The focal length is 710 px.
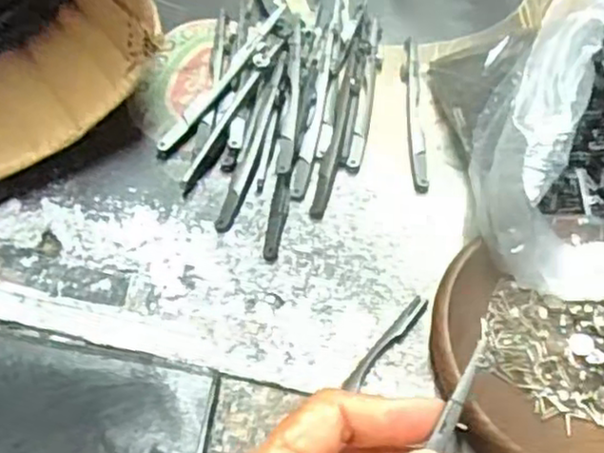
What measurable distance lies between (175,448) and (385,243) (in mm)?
125

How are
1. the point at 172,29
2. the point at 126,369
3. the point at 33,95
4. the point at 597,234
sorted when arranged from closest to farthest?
the point at 126,369 < the point at 597,234 < the point at 33,95 < the point at 172,29

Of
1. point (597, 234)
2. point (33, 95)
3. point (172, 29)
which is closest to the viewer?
point (597, 234)

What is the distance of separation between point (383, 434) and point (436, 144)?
16.5 cm

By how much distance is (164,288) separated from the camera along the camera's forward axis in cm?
29.9

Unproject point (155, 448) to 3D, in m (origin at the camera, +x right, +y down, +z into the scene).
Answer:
(-0.052, 0.078, 0.252)

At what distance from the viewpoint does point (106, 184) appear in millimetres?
326

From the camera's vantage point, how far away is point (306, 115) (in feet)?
1.106

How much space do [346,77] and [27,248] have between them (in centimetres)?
17.0

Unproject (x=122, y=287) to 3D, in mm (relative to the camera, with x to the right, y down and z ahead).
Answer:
(-75, 26, 299)

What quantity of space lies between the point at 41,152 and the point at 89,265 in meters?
0.054

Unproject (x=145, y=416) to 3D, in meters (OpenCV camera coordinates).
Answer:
(-0.057, 0.069, 0.259)

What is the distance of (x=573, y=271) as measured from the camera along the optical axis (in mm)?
285

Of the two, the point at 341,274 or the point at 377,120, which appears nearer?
the point at 341,274

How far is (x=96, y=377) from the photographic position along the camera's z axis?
0.264m

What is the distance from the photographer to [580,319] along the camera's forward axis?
0.275m

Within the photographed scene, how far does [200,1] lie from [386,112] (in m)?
0.126

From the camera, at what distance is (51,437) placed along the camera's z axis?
0.836 ft

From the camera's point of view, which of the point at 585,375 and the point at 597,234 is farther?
the point at 597,234

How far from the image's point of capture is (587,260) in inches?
11.26

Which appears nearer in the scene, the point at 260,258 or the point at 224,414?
the point at 224,414

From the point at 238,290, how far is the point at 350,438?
3.83 inches

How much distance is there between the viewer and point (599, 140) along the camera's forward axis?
31.3 cm
